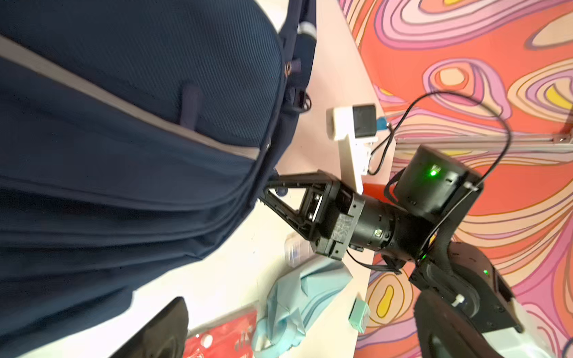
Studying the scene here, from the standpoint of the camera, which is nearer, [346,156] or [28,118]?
[28,118]

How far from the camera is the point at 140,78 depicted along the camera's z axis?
0.130m

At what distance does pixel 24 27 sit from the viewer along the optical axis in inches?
3.88

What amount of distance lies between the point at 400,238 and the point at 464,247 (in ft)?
0.245

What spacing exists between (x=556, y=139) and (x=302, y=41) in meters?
0.799

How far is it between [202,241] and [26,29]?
0.148m

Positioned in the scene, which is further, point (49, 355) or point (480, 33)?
point (480, 33)

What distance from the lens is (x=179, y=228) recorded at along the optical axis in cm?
16.4

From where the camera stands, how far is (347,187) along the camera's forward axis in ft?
0.775

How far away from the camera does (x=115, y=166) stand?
0.127 m

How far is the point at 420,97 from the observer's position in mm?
657

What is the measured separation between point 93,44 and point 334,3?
19.04 inches

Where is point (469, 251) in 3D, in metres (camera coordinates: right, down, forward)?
(0.199, 0.074, 0.242)

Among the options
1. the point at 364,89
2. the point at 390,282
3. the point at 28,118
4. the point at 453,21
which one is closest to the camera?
the point at 28,118

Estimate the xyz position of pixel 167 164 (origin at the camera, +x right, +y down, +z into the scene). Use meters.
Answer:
(-0.074, -0.009, 0.145)

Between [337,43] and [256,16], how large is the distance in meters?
0.371

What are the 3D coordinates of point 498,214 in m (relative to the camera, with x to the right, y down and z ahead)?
(0.599, 0.094, 0.627)

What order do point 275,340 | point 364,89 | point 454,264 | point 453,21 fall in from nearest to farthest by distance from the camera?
1. point 454,264
2. point 275,340
3. point 453,21
4. point 364,89

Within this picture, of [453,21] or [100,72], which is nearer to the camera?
[100,72]

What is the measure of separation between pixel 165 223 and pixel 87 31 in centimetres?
10.5

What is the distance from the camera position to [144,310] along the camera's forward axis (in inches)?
8.94

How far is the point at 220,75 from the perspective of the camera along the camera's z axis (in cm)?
16.3

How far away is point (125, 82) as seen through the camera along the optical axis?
0.408 ft
